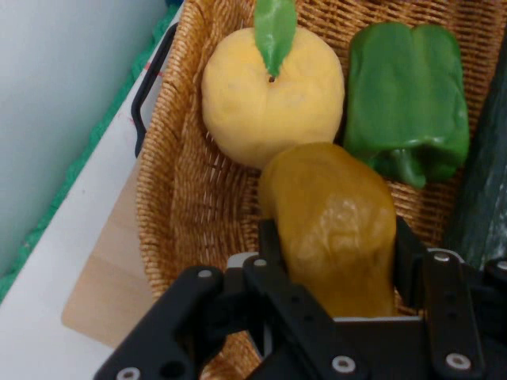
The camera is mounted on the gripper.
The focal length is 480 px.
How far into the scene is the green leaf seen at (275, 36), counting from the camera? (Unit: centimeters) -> 25.3cm
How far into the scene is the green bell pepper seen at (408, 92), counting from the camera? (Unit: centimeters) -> 24.9cm
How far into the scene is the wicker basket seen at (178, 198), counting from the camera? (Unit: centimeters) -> 27.2cm
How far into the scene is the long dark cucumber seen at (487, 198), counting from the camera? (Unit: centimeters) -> 24.8cm
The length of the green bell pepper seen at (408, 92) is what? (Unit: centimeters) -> 8.5cm
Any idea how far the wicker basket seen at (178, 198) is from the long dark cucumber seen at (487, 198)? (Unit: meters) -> 0.164m
